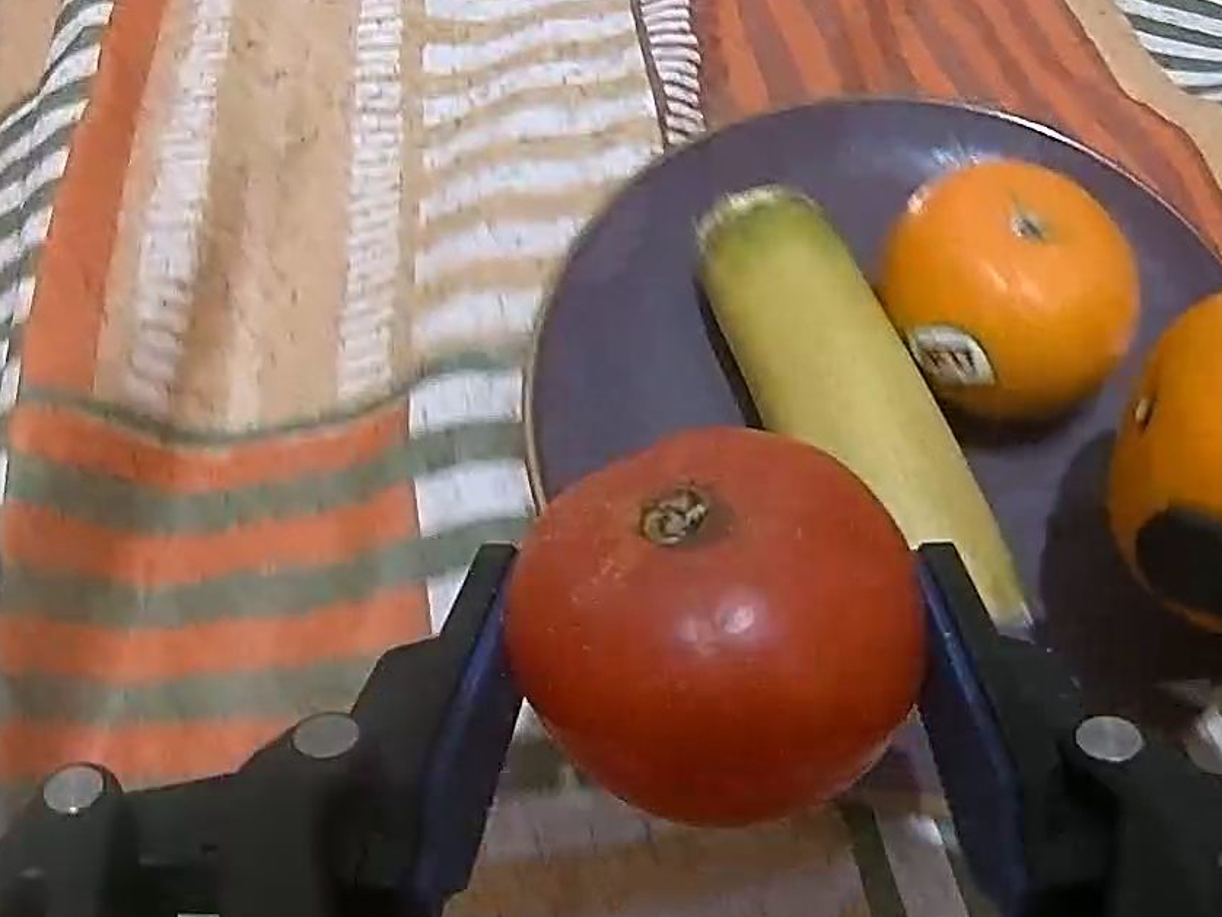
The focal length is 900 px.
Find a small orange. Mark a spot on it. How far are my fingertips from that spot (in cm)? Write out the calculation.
Where the fingertips would meet: pixel (722, 571), depth ≈ 13.1 cm
Small orange: pixel (1008, 287), depth ≈ 18.6 cm
Forward = object depth − fingertip depth = 18.6 − 13.1 = 5.5 cm
Right of the fingertips ≈ 6.2 cm
Down from the fingertips ≈ -4.5 cm
Total distance = √(forward² + right² + down²) = √(5.5² + 6.2² + (-4.5)²) = 9.4 cm
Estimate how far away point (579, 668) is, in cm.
9.0
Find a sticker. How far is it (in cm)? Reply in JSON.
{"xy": [951, 353], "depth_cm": 19.0}
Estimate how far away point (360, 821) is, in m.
0.07
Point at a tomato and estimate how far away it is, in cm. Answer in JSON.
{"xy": [716, 610], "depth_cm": 9.0}
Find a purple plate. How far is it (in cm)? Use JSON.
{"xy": [627, 366], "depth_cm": 20.8}
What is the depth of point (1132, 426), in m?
0.16
